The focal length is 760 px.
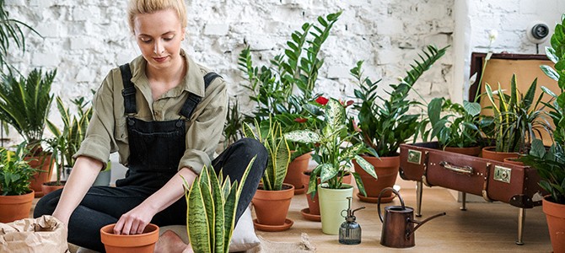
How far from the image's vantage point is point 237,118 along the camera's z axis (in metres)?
4.77

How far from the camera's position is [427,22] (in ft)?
16.1

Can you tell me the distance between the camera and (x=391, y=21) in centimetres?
494

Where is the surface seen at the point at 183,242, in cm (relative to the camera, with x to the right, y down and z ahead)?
(-38, 44, 288)

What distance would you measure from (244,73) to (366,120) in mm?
1006

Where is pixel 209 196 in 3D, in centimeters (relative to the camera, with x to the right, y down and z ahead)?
(-23, 22, 239)

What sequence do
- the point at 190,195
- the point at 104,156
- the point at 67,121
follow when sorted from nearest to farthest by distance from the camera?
the point at 190,195 < the point at 104,156 < the point at 67,121

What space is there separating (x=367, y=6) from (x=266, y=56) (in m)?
0.74

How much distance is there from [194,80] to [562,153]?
5.18 ft

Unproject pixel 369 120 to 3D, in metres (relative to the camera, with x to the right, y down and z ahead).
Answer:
(0.50, -0.04, 4.34)

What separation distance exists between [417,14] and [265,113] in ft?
3.94

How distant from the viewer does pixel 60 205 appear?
2676mm

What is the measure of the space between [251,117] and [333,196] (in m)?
1.36

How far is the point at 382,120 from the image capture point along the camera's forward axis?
4.36m

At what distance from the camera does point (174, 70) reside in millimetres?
2992

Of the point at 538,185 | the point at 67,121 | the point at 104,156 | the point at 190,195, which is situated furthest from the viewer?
the point at 67,121

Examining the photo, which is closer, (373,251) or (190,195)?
(190,195)

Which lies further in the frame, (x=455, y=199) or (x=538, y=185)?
(x=455, y=199)

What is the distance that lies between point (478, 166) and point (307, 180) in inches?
36.4

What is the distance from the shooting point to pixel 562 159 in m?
3.18

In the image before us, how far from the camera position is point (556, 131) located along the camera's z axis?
3.24 metres

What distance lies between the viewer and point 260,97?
15.6 feet

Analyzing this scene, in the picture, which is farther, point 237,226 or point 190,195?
point 237,226
